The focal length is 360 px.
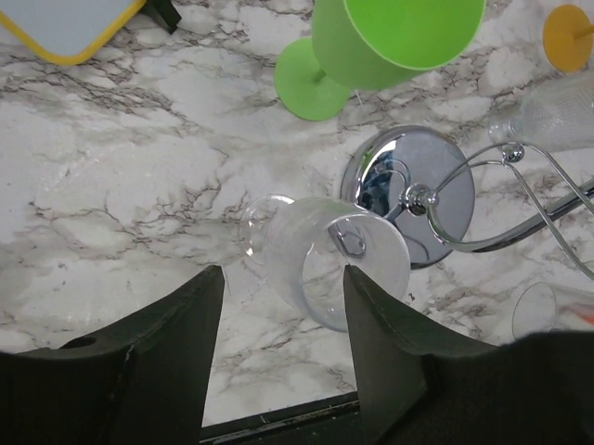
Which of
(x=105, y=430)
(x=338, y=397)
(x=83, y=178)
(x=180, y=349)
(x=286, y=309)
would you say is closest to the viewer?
(x=105, y=430)

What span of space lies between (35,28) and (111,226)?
0.146 m

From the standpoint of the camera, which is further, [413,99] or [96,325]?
[413,99]

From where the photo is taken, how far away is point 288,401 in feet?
1.185

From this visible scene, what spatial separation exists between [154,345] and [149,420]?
0.015 metres

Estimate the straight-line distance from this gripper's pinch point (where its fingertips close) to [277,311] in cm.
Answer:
21.0

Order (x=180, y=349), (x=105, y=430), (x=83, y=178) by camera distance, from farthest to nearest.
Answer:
1. (x=83, y=178)
2. (x=180, y=349)
3. (x=105, y=430)

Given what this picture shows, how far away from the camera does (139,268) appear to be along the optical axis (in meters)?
0.310

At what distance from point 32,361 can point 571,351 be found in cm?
5.8

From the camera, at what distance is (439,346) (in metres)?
0.070

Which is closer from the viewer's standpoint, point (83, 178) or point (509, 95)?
point (83, 178)

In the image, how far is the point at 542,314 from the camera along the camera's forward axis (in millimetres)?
437

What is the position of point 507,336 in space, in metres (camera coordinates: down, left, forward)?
(0.132, -0.250, 0.435)

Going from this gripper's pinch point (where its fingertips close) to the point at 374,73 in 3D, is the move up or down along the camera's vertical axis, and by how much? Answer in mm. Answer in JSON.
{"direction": "up", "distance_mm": 104}

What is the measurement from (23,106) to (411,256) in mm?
356

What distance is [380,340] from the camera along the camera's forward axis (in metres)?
0.084

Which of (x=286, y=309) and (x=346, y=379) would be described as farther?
(x=346, y=379)

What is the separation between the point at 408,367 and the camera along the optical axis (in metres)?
0.063

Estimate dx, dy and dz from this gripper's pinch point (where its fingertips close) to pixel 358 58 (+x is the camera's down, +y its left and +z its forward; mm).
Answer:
(-108, -38, 43)

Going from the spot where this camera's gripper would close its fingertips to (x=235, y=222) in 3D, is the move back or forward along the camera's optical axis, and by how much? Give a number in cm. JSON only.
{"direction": "forward", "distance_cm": 18.0}

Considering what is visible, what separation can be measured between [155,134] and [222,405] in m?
0.254

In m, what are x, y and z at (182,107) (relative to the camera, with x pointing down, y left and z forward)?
(-0.102, 0.100, 0.307)

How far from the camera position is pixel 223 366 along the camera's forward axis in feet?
1.112

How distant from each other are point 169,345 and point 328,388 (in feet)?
1.059

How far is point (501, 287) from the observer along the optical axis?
1.394ft

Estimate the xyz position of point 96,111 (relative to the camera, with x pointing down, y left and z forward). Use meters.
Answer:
(-0.093, 0.163, 0.290)

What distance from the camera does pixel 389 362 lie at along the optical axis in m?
0.077
